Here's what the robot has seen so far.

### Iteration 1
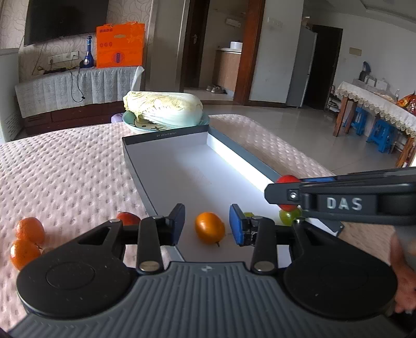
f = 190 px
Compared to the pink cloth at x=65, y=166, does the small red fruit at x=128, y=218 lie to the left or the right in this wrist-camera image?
Right.

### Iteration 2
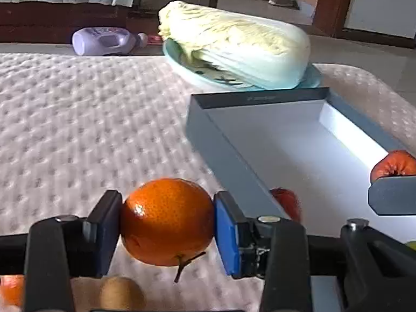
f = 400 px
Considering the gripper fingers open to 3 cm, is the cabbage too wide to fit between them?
Yes.
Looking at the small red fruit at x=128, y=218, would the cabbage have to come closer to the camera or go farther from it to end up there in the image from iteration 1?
Closer.
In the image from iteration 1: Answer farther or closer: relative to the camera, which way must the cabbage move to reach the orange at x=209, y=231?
Closer.
